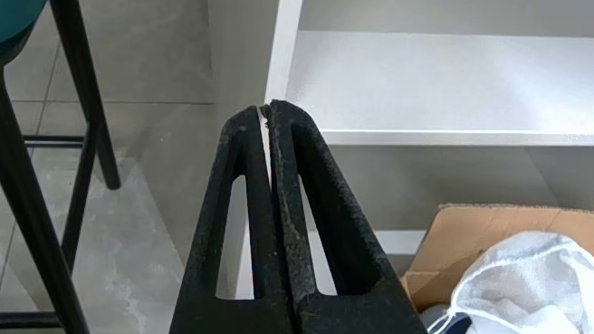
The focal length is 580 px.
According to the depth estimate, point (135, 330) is 86.3 centimeters from the camera.
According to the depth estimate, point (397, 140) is 56.7 centimeters from the camera.
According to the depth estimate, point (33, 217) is 59.4 centimeters from the camera.
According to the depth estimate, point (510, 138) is 59.1 centimeters from the camera.
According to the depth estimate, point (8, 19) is 43.2 centimeters from the camera.
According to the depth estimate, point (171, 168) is 110.0 centimeters from the camera.
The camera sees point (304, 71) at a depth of 60.8 centimeters.
